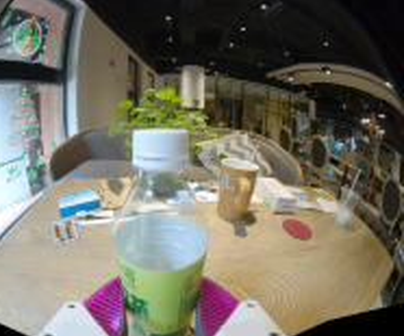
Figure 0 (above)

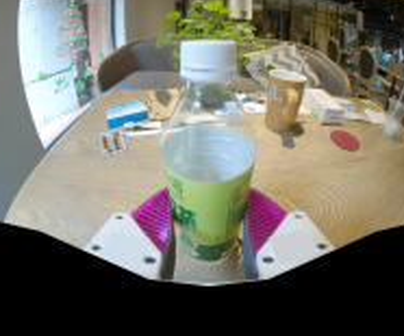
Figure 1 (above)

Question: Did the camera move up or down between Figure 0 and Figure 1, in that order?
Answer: down

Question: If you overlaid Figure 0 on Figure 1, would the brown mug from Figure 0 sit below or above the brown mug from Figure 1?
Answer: below

